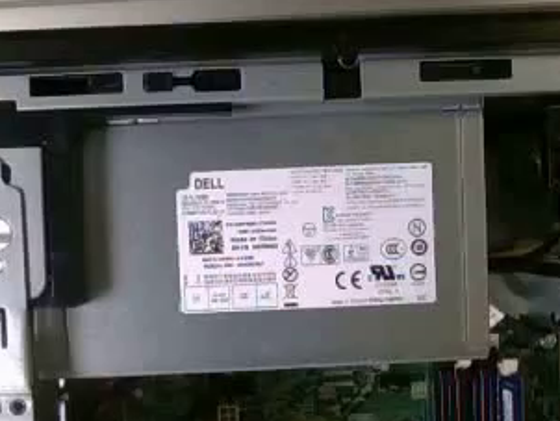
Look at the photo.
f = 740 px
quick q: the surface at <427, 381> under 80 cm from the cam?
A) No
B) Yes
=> B)
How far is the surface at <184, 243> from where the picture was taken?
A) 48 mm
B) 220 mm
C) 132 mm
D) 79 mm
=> B)
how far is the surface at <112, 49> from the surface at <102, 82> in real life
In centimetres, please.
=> 1.0 cm.
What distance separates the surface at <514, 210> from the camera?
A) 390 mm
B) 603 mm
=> A)
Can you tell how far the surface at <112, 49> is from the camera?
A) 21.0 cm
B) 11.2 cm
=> A)
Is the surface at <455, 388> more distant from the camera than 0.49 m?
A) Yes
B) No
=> B)
